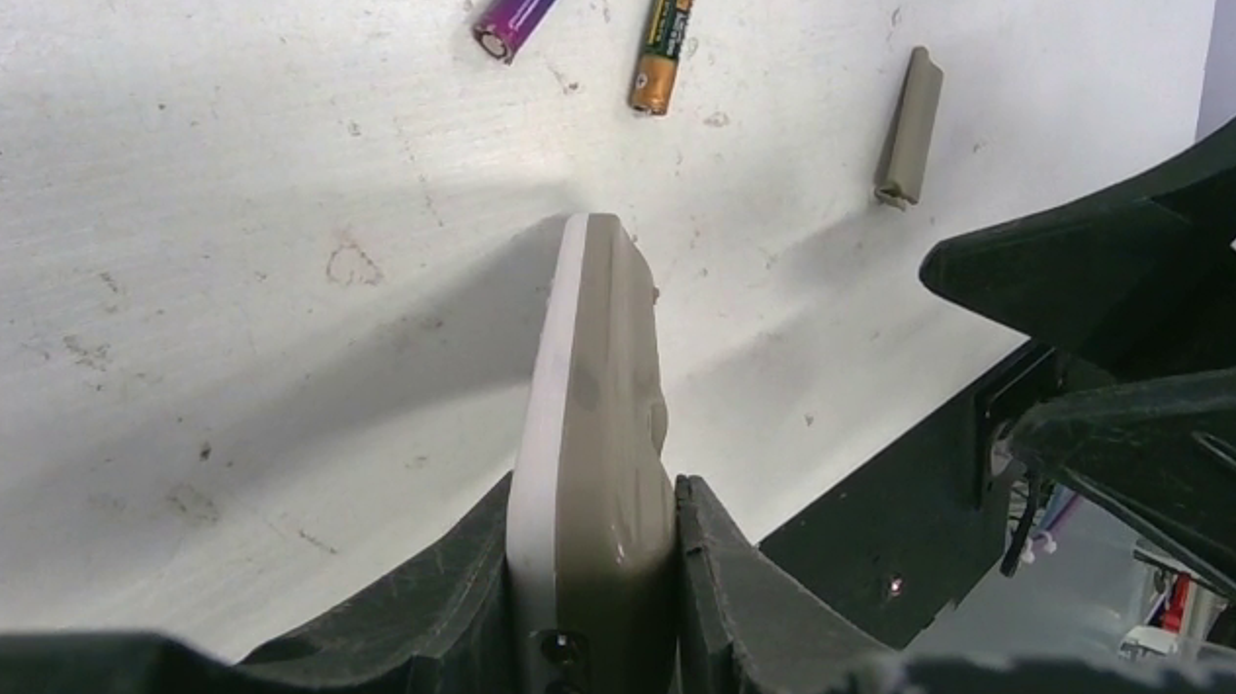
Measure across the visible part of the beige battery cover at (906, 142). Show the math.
True size ≈ 6.0 cm
Edges: (893, 205), (926, 48)
Apparent size = √((926 − 893)² + (205 − 48)²) = 160 px
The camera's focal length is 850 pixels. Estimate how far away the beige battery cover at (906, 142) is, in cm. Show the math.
Depth = focal length × true size ÷ apparent size = 850 × 6.0 ÷ 160 = 31.9 cm
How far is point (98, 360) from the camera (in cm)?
15.4
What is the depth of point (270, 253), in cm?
17.1
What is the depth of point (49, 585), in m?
0.157
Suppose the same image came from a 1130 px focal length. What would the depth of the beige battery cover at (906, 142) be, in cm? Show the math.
Depth = focal length × true size ÷ apparent size = 1130 × 6.0 ÷ 160 = 42.4 cm
